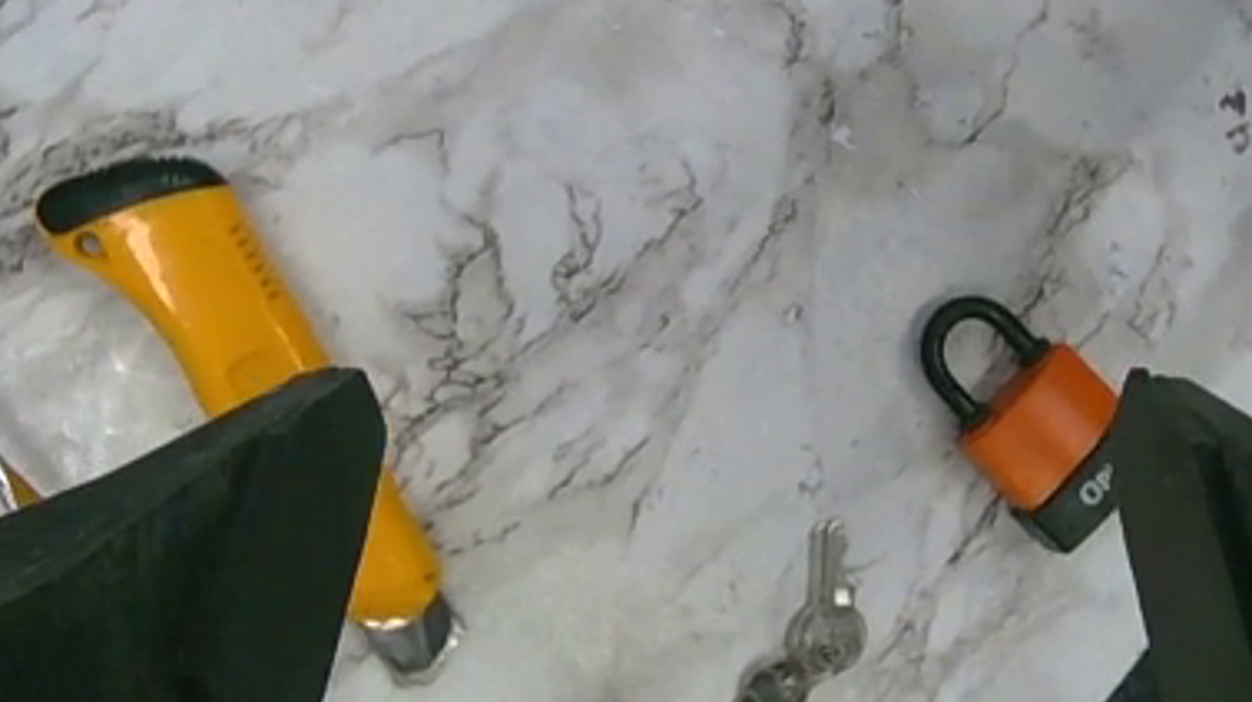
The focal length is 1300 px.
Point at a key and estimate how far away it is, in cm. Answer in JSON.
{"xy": [826, 637], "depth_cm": 35.6}
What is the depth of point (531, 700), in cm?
33.2
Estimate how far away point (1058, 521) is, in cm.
35.7
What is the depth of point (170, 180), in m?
0.29
